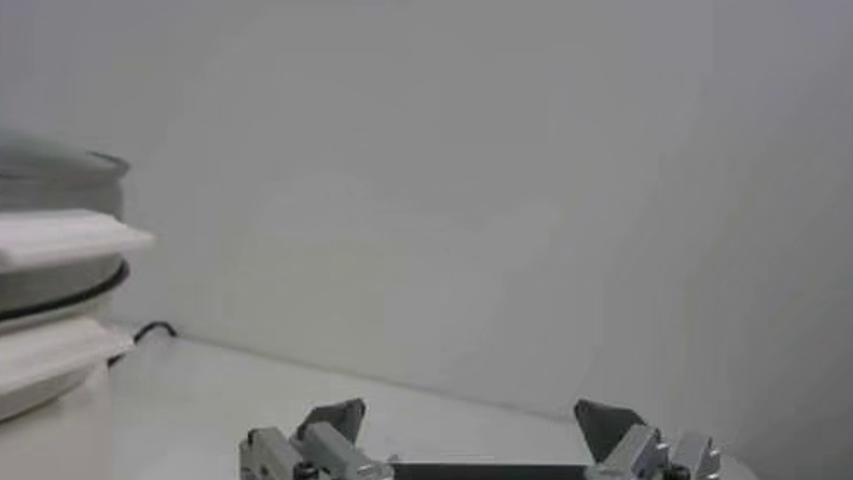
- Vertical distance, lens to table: 260 mm
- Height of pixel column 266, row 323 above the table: 39 mm
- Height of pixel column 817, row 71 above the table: 382 mm
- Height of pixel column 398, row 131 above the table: 276 mm
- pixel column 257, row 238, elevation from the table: 137 mm
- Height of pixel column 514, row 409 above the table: 0 mm
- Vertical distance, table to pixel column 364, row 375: 0 mm
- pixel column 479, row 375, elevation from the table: 30 mm
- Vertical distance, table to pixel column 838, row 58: 394 mm
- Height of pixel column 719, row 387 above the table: 69 mm
